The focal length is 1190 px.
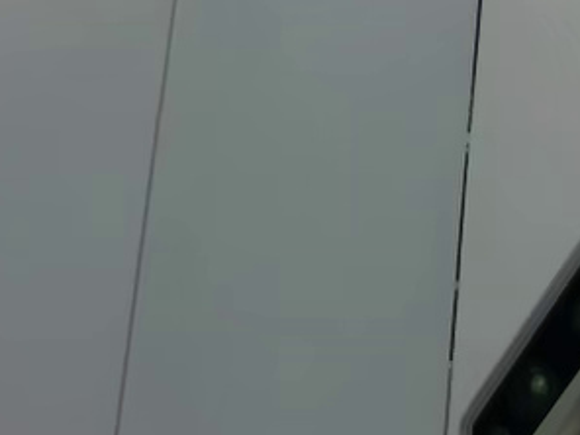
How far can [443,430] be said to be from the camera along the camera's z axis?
910 mm

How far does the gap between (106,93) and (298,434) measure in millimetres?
268

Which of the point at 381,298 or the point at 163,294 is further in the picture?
the point at 381,298

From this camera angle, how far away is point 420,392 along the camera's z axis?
35.32 inches

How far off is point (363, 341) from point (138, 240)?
24.2 centimetres

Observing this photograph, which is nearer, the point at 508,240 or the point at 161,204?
the point at 161,204

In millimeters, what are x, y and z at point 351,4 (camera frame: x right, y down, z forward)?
(42, -146, 829)

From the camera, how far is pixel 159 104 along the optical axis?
667mm

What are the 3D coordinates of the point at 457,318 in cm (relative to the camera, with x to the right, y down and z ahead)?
(12.6, 7.7, 93.7)

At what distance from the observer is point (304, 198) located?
2.563 ft

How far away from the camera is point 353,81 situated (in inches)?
32.63

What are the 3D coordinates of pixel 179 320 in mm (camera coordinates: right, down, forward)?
(-63, 59, 677)

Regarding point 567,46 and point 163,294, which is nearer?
point 163,294

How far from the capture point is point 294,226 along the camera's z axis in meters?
0.772

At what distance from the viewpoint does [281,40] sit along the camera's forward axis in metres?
0.764

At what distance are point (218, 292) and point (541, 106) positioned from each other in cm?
33.5

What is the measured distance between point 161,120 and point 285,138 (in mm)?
120

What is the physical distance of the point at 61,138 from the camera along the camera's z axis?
0.601 metres

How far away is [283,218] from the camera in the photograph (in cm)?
76.1

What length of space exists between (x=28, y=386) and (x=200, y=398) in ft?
0.457

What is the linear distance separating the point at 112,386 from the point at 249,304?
0.432ft
